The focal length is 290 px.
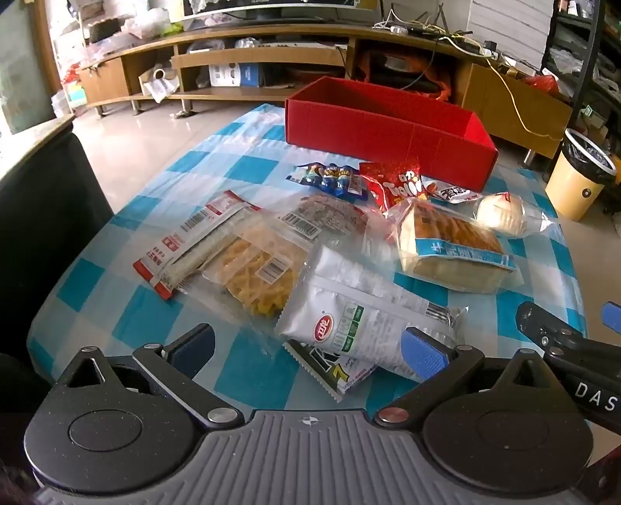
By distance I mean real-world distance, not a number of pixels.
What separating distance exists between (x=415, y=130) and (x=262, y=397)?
325 mm

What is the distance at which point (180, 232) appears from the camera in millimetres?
266

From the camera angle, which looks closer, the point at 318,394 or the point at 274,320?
the point at 318,394

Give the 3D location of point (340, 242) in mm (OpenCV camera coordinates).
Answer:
(25, -16, 233)

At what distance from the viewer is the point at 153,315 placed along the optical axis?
222 millimetres

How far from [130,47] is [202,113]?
1.829 feet

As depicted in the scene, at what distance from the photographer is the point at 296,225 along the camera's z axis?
0.234 m

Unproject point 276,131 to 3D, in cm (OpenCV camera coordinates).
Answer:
(-5.3, -20.6, 42.1)

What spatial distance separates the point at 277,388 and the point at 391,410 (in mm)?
149

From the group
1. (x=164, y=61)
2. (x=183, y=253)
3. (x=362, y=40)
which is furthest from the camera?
(x=164, y=61)

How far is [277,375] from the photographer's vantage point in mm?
200

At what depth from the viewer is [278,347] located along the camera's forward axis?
21.1cm

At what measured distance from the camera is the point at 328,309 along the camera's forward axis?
0.189 metres

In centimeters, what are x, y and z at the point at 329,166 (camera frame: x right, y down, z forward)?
(2.3, -11.8, 34.2)

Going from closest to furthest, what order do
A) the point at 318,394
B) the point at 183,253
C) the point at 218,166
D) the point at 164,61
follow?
the point at 318,394, the point at 183,253, the point at 218,166, the point at 164,61

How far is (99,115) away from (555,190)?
2.366 m

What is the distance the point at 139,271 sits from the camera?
0.801 feet

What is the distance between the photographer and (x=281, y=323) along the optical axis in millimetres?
186

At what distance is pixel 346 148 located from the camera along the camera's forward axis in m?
0.362

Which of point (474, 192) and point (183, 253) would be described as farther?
point (474, 192)

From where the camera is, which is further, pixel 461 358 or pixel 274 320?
pixel 274 320

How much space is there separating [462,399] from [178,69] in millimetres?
1317

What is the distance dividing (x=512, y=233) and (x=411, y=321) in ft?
0.533
